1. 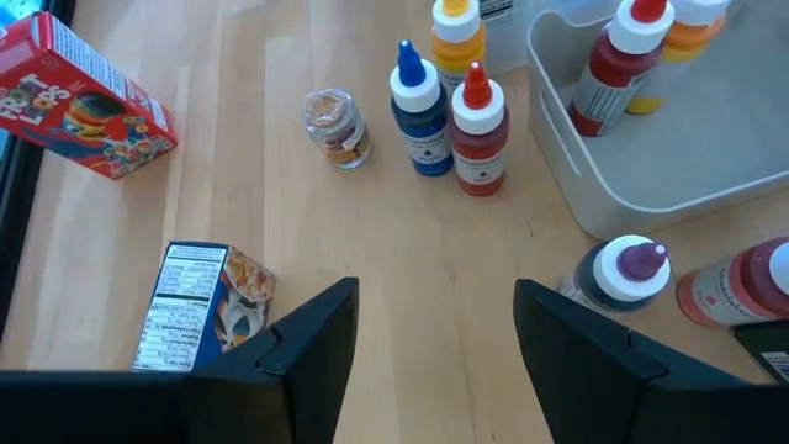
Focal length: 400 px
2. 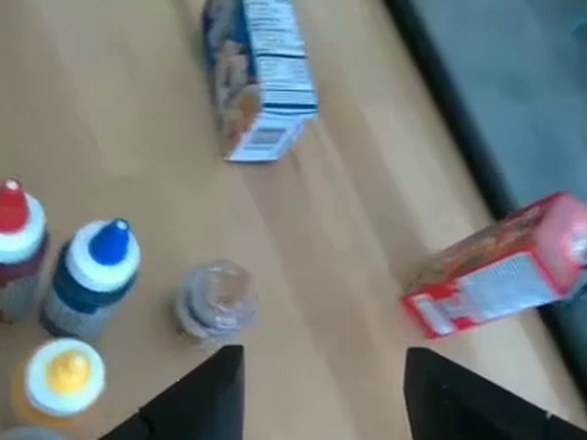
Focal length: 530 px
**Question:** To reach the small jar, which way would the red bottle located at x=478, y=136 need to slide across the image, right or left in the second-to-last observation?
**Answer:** left

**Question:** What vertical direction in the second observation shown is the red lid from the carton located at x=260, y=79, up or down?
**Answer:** down

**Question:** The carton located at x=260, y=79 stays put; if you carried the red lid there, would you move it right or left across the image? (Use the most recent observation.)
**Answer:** right

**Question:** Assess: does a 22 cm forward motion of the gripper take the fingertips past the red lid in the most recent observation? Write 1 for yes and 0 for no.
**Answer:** 1

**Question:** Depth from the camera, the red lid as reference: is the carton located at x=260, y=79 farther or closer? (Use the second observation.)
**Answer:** farther

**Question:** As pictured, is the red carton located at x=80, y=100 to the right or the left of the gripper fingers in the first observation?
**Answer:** left

